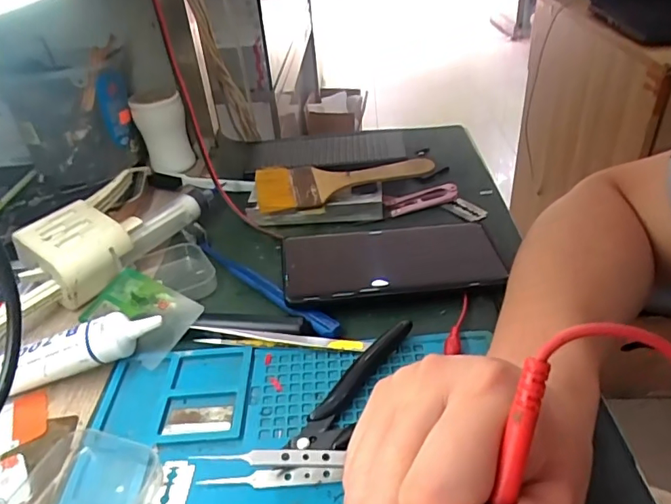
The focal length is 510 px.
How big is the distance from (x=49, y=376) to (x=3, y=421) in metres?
0.04

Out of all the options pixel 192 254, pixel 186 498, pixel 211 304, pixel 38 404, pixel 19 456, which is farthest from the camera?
pixel 192 254

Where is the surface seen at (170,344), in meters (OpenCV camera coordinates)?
(-0.112, 0.063, 0.346)

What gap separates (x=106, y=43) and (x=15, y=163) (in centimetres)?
19.0

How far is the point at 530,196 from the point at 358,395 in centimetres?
105.1

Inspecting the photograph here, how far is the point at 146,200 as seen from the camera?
20.38 inches

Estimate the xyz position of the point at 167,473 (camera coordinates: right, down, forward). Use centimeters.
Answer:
(-9.0, 11.9, 27.4)

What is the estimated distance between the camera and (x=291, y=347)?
33.7cm

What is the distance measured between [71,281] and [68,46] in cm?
30.4

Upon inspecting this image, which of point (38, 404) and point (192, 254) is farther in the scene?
point (192, 254)

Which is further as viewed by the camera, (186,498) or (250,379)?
(250,379)

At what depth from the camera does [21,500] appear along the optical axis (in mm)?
269

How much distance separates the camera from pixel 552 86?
0.96 m

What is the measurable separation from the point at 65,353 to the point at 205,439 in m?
0.11

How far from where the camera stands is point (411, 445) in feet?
0.53

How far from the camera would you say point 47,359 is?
0.32 metres

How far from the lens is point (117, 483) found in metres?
0.27

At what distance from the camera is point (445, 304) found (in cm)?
36.0

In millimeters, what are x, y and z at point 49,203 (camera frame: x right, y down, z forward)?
(-291, -50, 520)

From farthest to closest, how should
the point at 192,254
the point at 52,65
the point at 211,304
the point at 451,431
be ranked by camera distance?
the point at 52,65, the point at 192,254, the point at 211,304, the point at 451,431

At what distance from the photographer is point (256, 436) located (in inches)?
11.35

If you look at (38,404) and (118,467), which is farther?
(38,404)

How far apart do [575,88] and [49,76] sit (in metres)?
0.87
